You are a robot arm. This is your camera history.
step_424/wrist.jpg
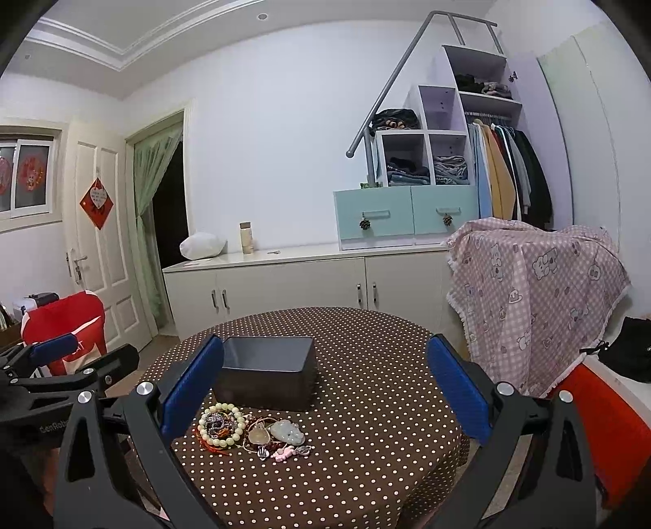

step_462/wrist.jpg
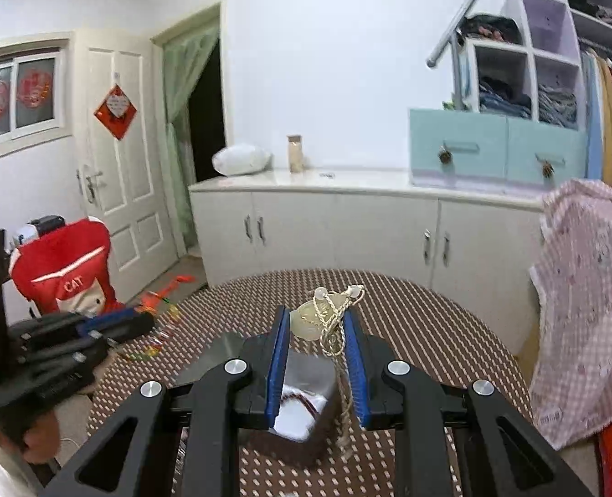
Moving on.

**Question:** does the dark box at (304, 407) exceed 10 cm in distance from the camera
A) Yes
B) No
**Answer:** A

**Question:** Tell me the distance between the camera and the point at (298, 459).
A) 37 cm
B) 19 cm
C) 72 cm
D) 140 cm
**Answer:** B

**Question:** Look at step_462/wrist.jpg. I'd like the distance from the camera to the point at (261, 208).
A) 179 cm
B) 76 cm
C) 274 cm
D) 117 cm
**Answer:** D

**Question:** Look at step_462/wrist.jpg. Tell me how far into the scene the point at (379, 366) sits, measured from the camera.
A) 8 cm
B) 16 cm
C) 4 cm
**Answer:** A

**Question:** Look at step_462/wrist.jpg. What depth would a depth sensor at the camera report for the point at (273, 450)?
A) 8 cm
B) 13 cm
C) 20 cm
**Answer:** C

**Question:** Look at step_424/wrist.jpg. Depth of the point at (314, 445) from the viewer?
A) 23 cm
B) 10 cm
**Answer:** A

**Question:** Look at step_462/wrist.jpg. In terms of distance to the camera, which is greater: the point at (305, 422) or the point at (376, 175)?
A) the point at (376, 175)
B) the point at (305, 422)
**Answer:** A

